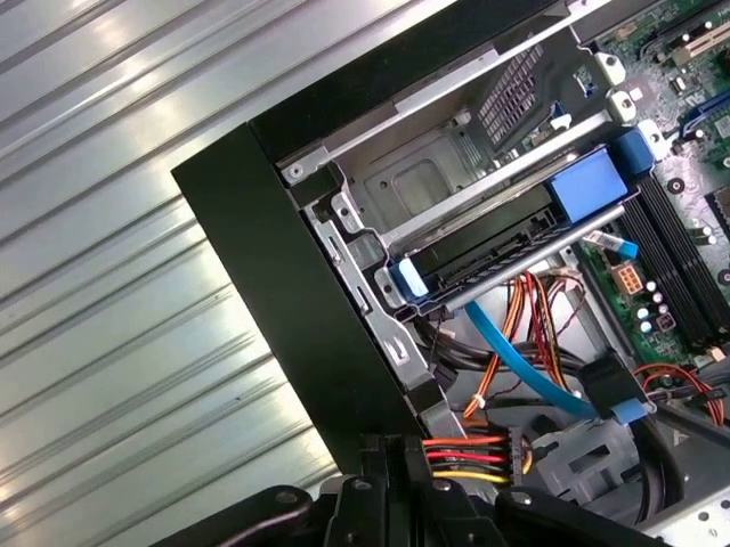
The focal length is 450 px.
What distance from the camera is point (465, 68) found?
17.3cm

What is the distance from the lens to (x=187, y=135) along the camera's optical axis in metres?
0.346

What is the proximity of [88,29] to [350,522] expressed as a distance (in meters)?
0.409

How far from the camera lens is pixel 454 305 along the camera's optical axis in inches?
7.63

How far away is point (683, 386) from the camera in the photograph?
1.013 feet

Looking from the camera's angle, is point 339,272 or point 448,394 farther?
point 448,394

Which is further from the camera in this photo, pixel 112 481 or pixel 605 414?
pixel 112 481

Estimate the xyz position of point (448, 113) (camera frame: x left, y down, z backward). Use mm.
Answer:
(-59, -117, -317)

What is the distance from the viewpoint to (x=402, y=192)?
1.106 ft

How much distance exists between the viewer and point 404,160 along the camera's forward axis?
13.25 inches

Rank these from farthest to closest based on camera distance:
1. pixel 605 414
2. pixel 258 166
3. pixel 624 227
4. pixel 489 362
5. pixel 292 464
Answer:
1. pixel 292 464
2. pixel 624 227
3. pixel 489 362
4. pixel 258 166
5. pixel 605 414

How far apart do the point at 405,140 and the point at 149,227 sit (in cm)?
20.7

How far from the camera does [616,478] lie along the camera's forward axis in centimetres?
32.3

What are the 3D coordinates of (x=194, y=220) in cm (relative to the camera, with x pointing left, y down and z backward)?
(13.2, -4.6, -34.9)

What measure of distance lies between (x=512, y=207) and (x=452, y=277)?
0.038 metres

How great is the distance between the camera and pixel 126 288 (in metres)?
0.349

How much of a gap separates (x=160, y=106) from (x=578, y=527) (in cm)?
37.4

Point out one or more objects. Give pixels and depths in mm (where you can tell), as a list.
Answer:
- dark slab (491, 254): 188 mm
- blue data cable (513, 365)
- connector (519, 459): 168 mm
